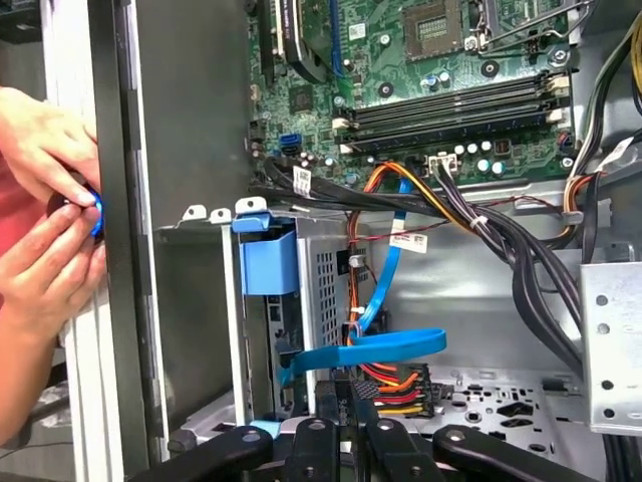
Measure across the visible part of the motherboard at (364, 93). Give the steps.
Actual size ~ 24.7 cm
Edges: (250, 93), (570, 93)
Size in pixels = 570 - 250 = 320 px
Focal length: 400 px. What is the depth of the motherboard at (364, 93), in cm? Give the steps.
Distance = focal length * actual size / size in pixels = 400 * 24.7 / 320 = 30.9 cm
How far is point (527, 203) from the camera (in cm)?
28.2
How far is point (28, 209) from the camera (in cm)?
60.1
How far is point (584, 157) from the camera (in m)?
0.26
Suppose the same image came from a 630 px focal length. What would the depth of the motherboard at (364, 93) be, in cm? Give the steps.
Distance = focal length * actual size / size in pixels = 630 * 24.7 / 320 = 48.6 cm
